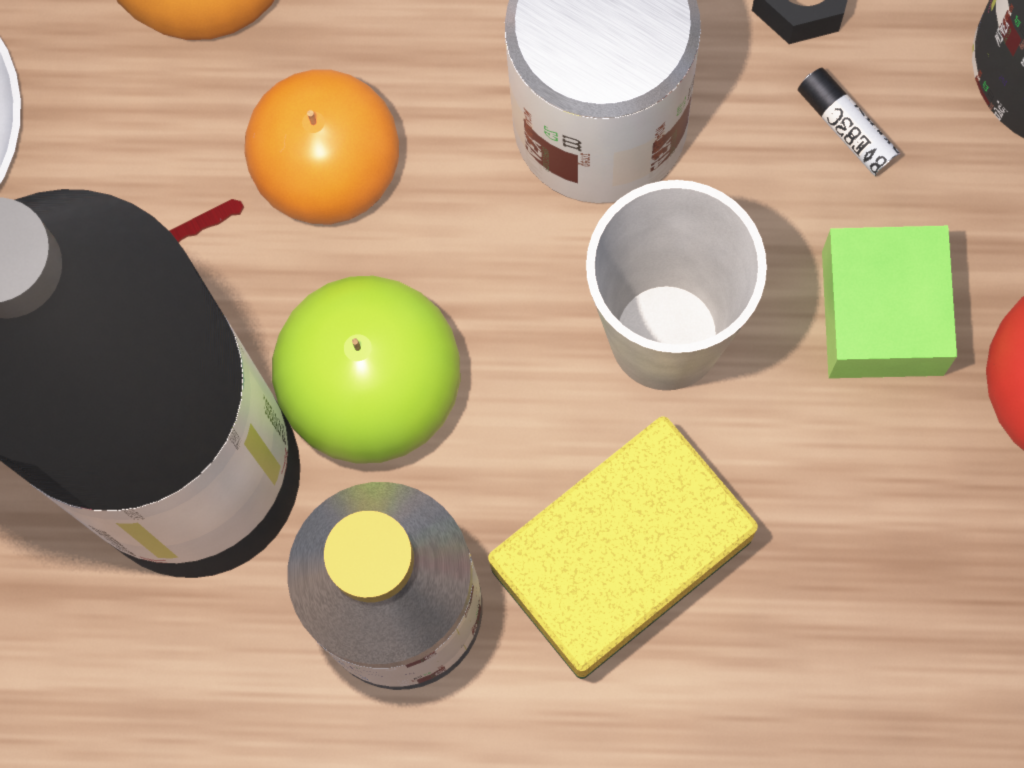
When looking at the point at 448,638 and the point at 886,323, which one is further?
the point at 886,323

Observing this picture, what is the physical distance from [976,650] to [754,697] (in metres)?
0.091

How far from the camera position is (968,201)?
2.972ft

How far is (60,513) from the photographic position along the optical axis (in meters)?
0.887

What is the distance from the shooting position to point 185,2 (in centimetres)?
87.7

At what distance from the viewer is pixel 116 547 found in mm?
833

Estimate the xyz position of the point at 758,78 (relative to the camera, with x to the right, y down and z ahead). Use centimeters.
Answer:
(10.5, -13.0, 92.2)

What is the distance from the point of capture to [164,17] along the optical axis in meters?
0.886

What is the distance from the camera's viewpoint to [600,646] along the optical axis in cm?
83.4

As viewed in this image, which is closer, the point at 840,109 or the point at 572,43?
the point at 572,43

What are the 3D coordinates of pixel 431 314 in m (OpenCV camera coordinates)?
(-0.032, -0.027, 0.847)

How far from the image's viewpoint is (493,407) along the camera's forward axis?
2.926 feet

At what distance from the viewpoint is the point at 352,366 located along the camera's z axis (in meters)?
0.827

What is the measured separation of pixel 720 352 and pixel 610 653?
0.414 feet

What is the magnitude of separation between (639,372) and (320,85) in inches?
6.79

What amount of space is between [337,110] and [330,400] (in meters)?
0.121
